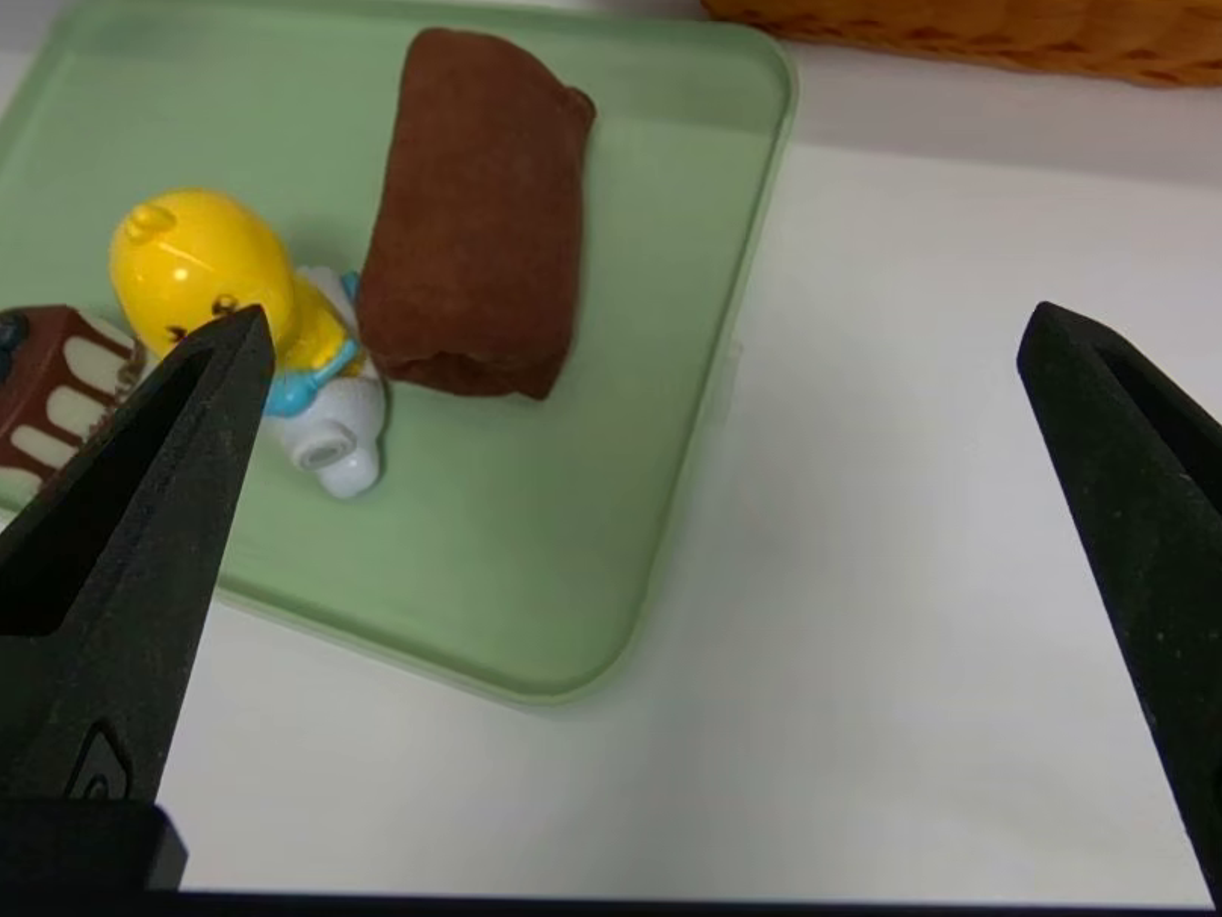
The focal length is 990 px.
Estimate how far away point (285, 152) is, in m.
0.441
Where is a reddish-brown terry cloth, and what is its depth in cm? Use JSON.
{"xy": [466, 298], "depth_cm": 31.6}
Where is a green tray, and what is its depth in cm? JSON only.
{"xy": [218, 87], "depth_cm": 46.9}
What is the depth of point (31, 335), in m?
0.379
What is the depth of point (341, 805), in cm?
32.6
